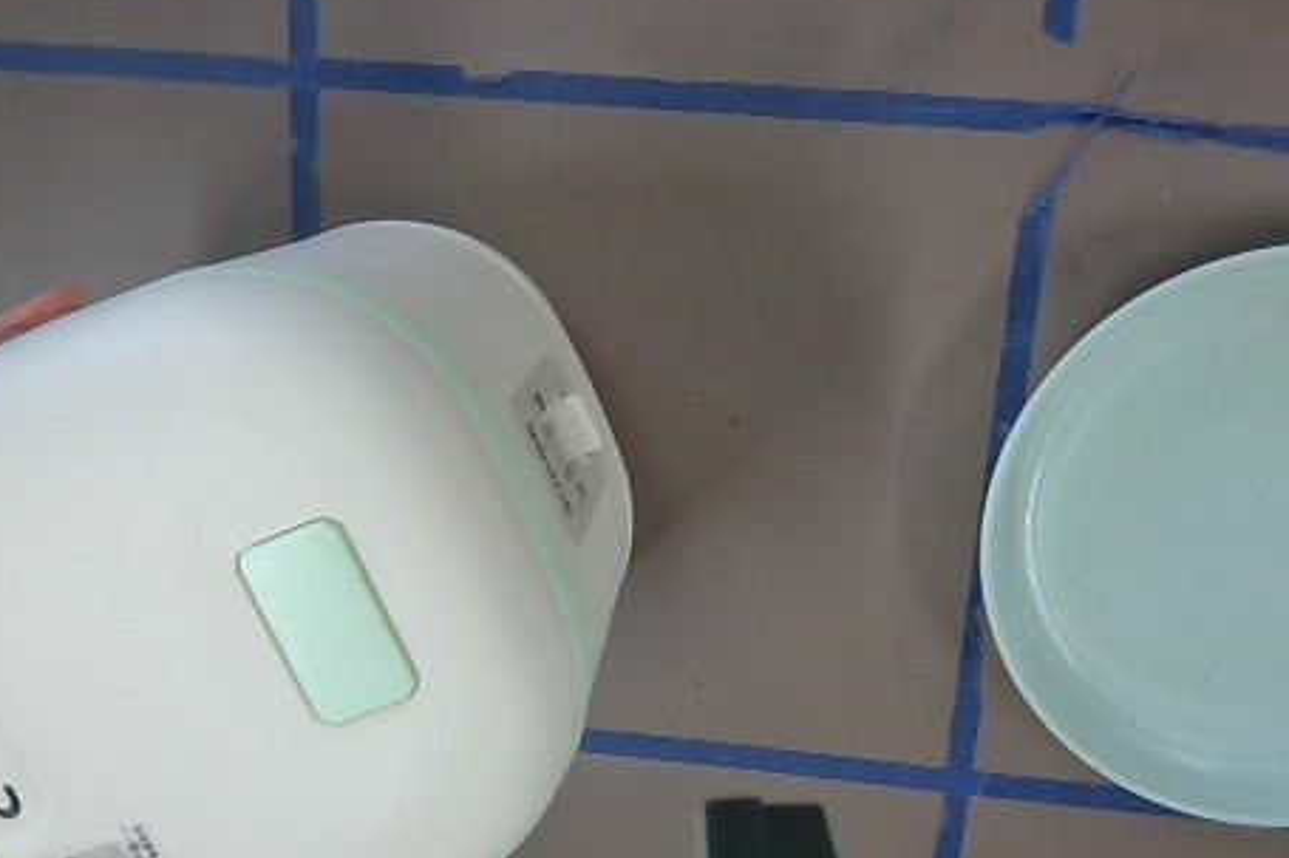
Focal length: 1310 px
> Teleop here, how wide is the button located at [304, 579] so I can set the jaws? Use a full sentence.
The estimated width of the button located at [304, 579] is 0.025 metres.
> Estimate the distance from the camera to the button located at [304, 579]. Use a full sentence.
Along the camera's viewing axis, the button located at [304, 579] is 0.281 metres out.
> Work out how long the button located at [304, 579] is. Use a full sentence.
The length of the button located at [304, 579] is about 0.044 metres.
